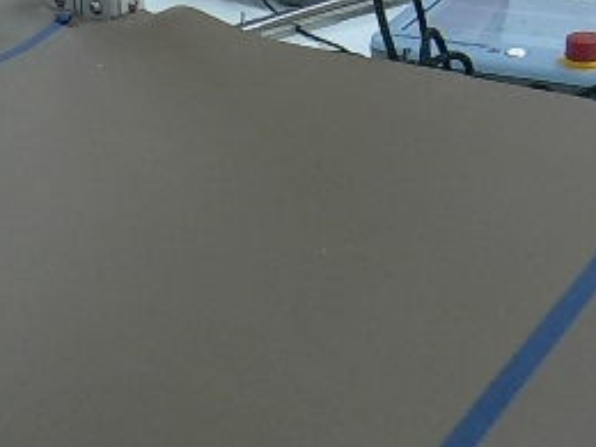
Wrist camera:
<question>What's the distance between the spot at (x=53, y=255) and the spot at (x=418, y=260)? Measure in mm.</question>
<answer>My estimate is 159mm.</answer>
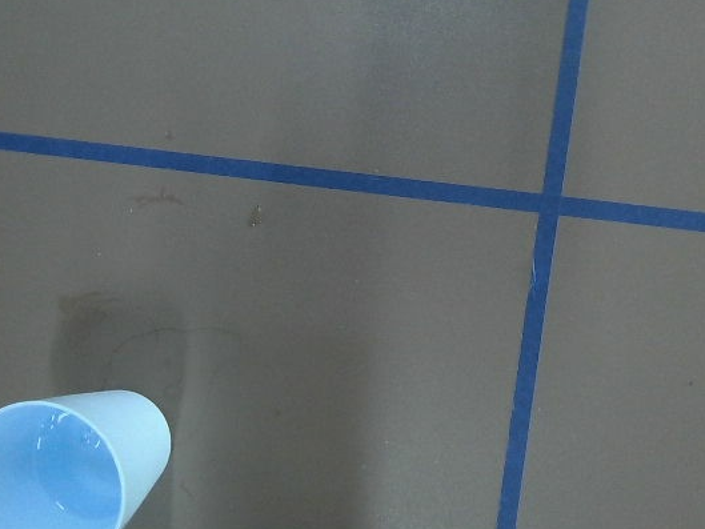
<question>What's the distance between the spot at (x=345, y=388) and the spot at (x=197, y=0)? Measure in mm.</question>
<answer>My estimate is 227mm.</answer>
